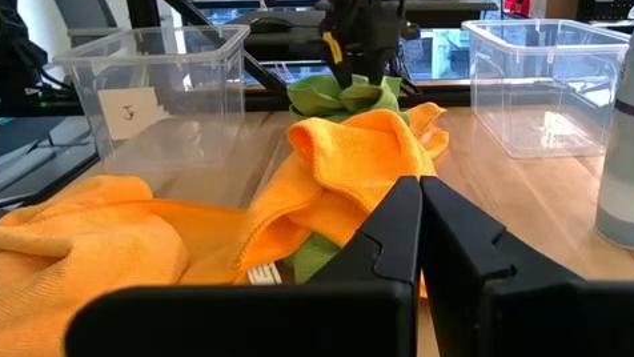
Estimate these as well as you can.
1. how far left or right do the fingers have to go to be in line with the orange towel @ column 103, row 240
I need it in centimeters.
Left by 20.4cm
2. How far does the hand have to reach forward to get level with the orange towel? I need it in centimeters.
Approximately 15.2cm
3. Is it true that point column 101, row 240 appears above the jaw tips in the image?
No
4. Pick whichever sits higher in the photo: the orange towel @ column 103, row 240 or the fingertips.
The fingertips
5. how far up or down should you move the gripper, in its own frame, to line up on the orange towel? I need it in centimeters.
Down by 12.6cm
